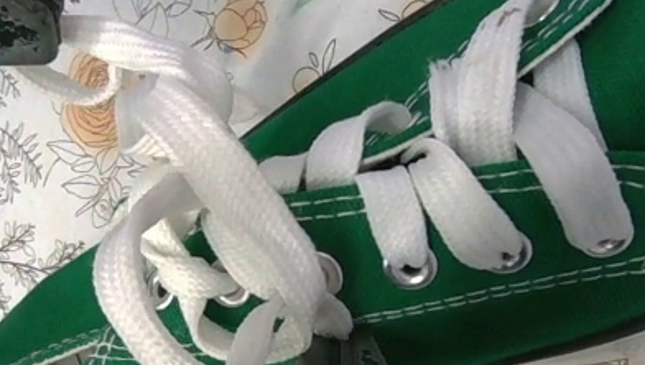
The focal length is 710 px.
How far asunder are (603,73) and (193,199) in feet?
0.249

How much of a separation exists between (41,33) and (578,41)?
96 millimetres

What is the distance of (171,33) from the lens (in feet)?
0.778

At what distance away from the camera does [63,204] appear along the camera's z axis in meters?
0.252

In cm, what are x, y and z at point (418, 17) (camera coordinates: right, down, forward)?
(2.2, -3.7, 16.6)

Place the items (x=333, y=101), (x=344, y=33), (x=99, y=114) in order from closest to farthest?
(x=333, y=101), (x=344, y=33), (x=99, y=114)

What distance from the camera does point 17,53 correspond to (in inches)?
5.12

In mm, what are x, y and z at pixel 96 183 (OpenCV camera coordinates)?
(-77, 1, 245)

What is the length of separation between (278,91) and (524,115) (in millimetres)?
101

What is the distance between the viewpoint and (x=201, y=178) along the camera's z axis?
0.376 feet

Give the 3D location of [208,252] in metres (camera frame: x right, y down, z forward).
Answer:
(-0.022, 0.013, 0.135)

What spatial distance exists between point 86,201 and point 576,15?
0.177 metres

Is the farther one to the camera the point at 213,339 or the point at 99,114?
the point at 99,114

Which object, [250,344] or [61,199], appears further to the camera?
[61,199]

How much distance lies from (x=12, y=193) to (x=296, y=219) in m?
0.181

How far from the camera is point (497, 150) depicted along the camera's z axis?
0.125m

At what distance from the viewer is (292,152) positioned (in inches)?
6.58

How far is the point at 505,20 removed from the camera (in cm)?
12.6

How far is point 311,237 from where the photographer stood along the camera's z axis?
0.131 meters

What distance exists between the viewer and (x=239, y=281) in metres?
0.124

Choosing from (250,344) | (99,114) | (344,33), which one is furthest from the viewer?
(99,114)

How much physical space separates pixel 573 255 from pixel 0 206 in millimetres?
218

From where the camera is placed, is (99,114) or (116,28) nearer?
(116,28)
